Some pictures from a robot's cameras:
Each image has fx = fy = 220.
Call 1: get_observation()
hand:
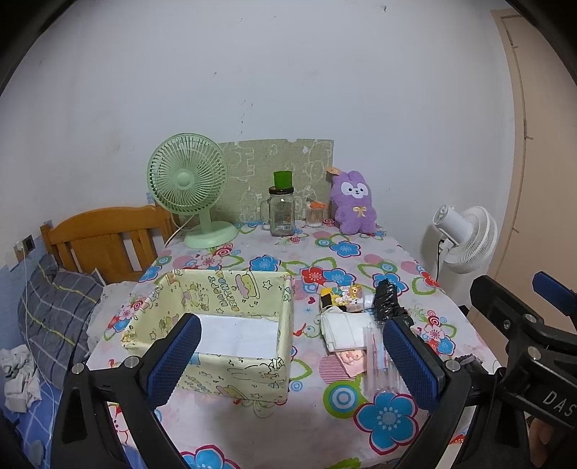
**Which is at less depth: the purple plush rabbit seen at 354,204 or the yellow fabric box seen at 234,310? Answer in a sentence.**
The nearer one is the yellow fabric box.

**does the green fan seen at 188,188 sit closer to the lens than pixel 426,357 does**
No.

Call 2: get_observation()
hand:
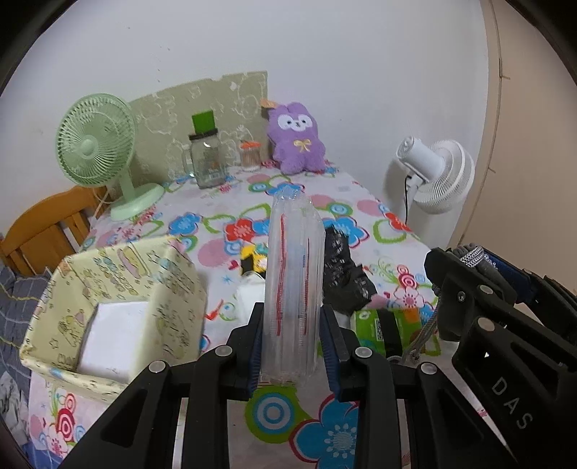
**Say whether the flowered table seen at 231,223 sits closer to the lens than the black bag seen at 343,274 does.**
No.

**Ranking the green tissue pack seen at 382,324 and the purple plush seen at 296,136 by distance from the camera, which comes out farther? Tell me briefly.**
Probably the purple plush.

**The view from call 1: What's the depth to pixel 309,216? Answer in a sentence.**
It's roughly 70.1 cm from the lens.

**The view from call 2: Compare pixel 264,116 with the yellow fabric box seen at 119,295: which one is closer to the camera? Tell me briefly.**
Closer: the yellow fabric box seen at 119,295

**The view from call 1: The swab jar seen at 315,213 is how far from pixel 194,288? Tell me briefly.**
roughly 46.4 cm

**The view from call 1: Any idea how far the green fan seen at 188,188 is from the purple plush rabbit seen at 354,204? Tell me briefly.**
46.5 cm

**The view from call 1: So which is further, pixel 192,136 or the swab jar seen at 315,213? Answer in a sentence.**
That's the swab jar seen at 315,213.

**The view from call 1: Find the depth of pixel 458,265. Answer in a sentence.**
It's roughly 64.6 cm from the lens.

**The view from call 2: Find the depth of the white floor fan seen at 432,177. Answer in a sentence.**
It's 59.0 cm away.

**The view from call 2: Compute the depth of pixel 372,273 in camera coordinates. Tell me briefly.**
Around 27.5 cm.

